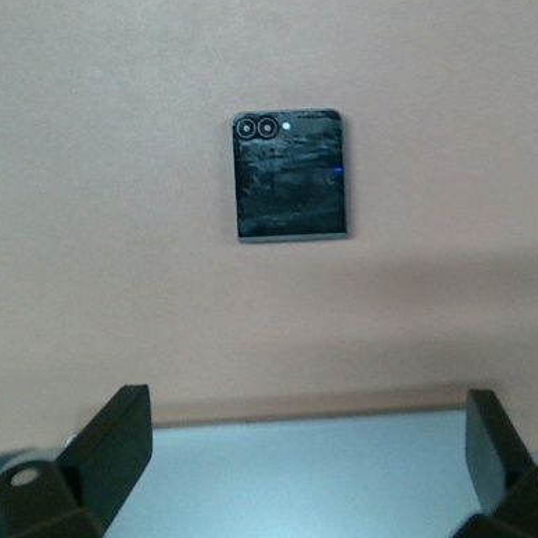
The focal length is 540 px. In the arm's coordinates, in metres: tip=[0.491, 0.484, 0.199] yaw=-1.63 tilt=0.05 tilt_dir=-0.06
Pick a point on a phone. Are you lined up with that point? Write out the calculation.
Phone: at (287, 150)
Going straight down, the gripper lands at: (330, 274)
Error right in the image ≈ -0.026 m
Error up in the image ≈ 0.084 m
Image right, in the arm's axes = (cos(yaw), sin(yaw)) = (cos(-1.63), sin(-1.63)) = (-0.059, -0.998)
Image up, in the arm's axes = (-sin(yaw), cos(yaw)) = (0.998, -0.059)
Move = error right × image right + error up × image up = -0.026 × (-0.059, -0.998) + 0.084 × (0.998, -0.059) = (0.085, 0.021) m
Goal = tip + move = (0.491, 0.484) + (0.085, 0.021) = (0.576, 0.505) m
Distance to move = √(0.085² + 0.021²) = 0.088 m
Lined up (within 0.02 m)? 0.088 ≥ 0.02, so no
